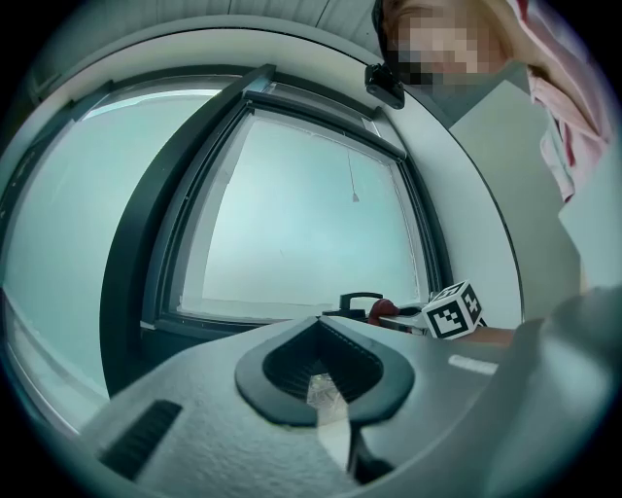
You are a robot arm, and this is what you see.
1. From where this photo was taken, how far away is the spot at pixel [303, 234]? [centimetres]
The camera is 40.1cm from the spot at pixel [303, 234].
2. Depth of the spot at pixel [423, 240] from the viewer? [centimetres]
Roughly 52.4cm from the viewpoint.
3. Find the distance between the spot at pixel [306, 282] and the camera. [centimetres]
Maybe 36.4cm.
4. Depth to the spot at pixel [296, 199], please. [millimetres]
About 427mm.
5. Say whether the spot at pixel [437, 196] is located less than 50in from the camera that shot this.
Yes
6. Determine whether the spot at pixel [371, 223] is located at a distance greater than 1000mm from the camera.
No
